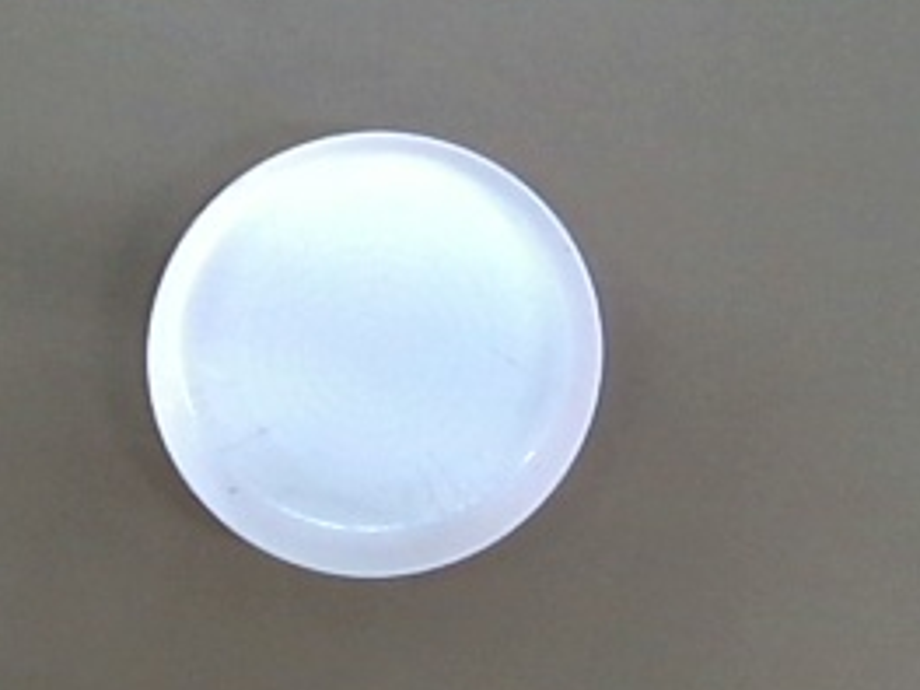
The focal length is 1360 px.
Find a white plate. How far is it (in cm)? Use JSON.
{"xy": [376, 337], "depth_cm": 56.6}
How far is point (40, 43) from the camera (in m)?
0.542
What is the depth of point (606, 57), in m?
0.553
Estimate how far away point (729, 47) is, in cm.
55.4
